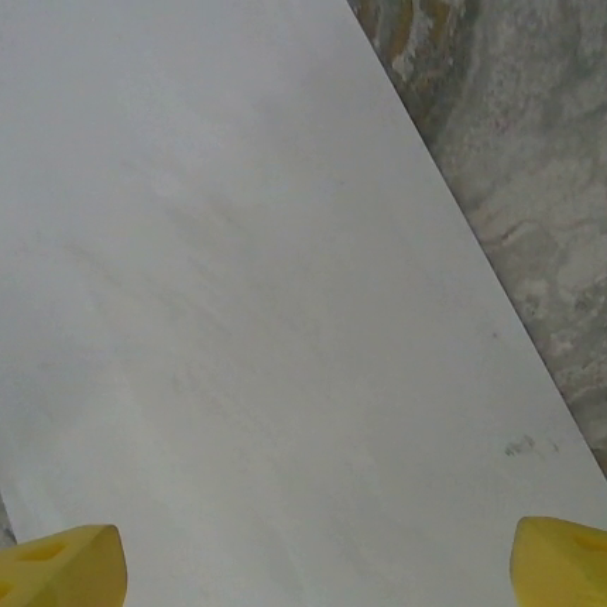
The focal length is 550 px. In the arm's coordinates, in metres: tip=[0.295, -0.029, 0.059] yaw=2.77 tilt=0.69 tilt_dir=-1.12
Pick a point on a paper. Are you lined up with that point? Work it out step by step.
Paper: pixel (243, 345)
Spot straight below the gripper: (418, 485)
Error right in the picture ≈ -0.050 m
Error up in the picture ≈ 0.035 m
Picture right, in the arm's axes = (cos(yaw), sin(yaw)) = (cos(2.77), sin(2.77)) = (-0.932, 0.363)
Picture up, in the arm's axes = (-sin(yaw), cos(yaw)) = (-0.363, -0.932)
Move = error right * picture right + error up * picture up = -0.050 * (-0.932, 0.363) + 0.035 * (-0.363, -0.932) = (0.034, -0.051) m
New position = tip + move = (0.295, -0.029) + (0.034, -0.051) = (0.329, -0.080) m
Length of the move = sqrt(0.034^2 + (-0.051)^2) = 0.061 m
Lined up (within 0.02 m)? 0.061 >= 0.02, so no
